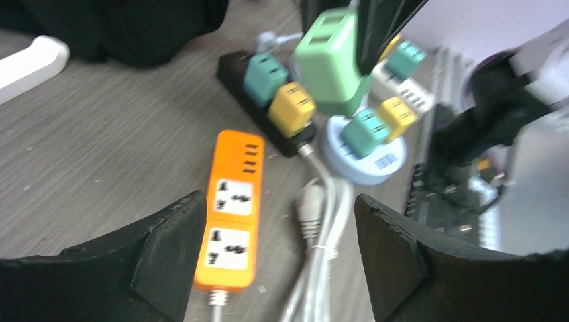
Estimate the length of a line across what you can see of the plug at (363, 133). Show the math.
Physical size ≈ 4.8 cm
Edge pixels: (349, 148), (379, 118)
Size in the image = √((379 - 349)² + (148 - 118)²) = 42 px
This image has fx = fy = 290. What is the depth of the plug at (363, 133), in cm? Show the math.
Distance = focal length · physical size / size in the image = 290 · 4.8 / 42 = 33.1 cm
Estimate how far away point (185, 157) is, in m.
0.316
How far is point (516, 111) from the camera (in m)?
0.326
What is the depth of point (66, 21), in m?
0.317
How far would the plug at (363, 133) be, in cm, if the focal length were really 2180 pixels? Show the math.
Distance = focal length · physical size / size in the image = 2180 · 4.8 / 42 = 249.1 cm
